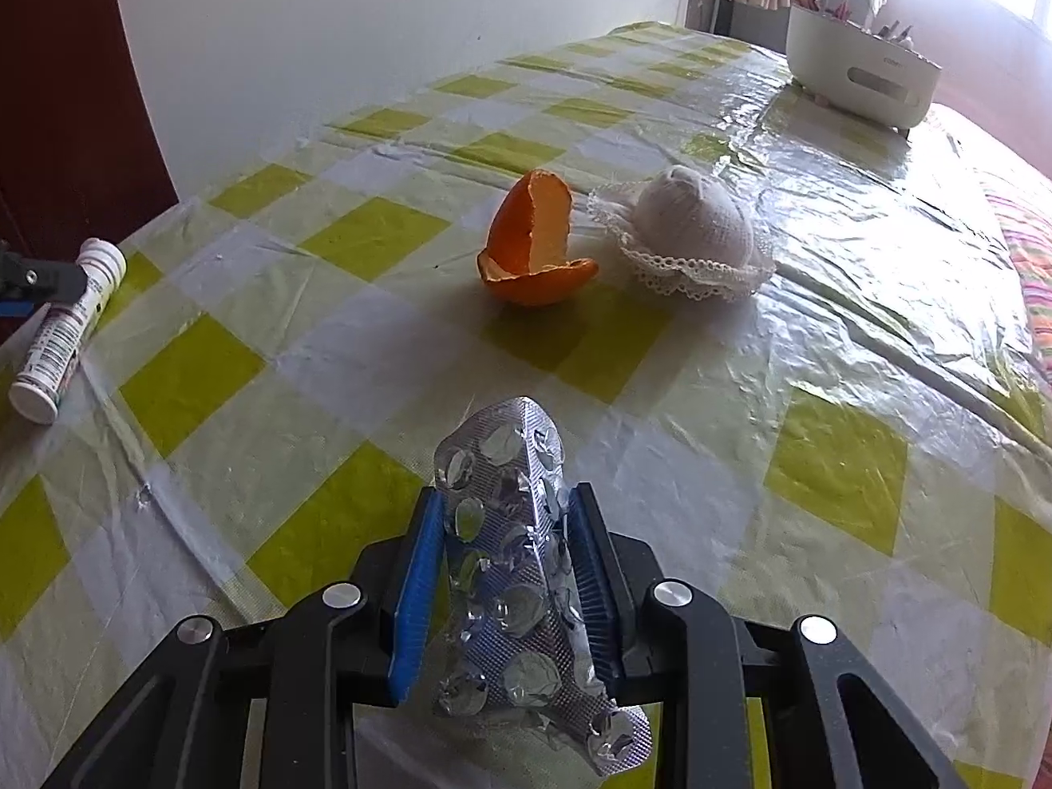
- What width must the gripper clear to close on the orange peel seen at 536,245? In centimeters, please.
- It measures about 4 centimeters.
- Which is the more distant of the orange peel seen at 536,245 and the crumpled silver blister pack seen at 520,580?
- Probably the orange peel.
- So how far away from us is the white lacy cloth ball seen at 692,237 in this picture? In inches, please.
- I'd say 7 inches.
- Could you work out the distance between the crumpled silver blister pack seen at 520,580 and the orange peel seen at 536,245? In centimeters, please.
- Approximately 12 centimeters.
